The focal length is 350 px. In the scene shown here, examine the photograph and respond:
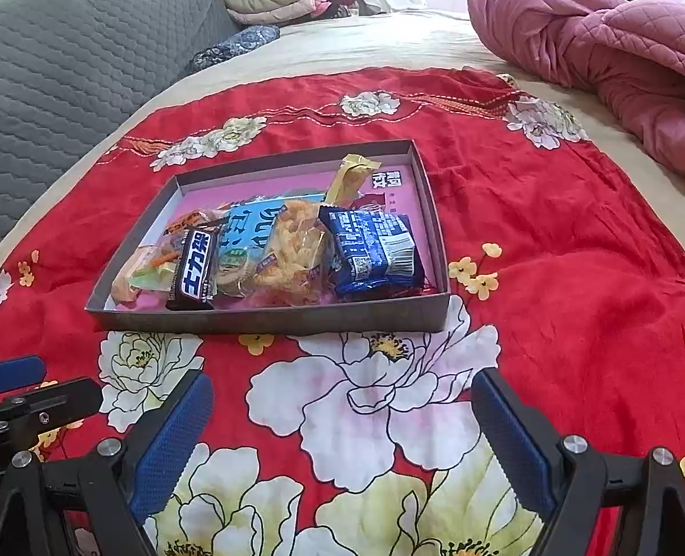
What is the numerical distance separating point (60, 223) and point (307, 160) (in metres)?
0.411

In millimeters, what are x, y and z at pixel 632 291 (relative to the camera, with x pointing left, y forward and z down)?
(-231, 208, 11)

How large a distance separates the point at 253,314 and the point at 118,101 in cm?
100.6

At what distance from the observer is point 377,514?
0.147 m

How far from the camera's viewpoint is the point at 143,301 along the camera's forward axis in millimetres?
287

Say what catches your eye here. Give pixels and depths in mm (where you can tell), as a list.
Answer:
- dark blue biscuit pack (377, 244): 227 mm
- pink quilt (650, 65)
- grey padded headboard (36, 65)

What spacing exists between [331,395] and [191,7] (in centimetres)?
166.9

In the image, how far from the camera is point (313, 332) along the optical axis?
238 mm

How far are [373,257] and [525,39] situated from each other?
650mm

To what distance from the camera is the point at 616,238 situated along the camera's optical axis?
25.9 centimetres

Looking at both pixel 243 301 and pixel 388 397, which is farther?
pixel 243 301

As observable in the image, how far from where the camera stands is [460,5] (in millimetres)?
1991

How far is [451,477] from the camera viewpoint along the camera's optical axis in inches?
6.00

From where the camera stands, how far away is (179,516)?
15.3 cm

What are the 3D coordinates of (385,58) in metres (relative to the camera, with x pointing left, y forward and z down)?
(-0.104, 0.722, -0.529)

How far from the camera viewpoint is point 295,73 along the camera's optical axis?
730 millimetres

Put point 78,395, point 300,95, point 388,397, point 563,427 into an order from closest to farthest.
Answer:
point 78,395
point 563,427
point 388,397
point 300,95

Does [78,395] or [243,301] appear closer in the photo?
[78,395]
